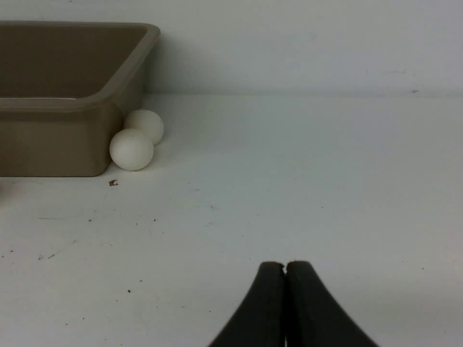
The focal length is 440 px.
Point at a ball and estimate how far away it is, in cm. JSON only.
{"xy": [132, 150], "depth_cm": 41.3}
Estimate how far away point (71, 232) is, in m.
0.359
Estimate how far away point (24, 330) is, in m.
0.282
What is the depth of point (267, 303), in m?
0.091
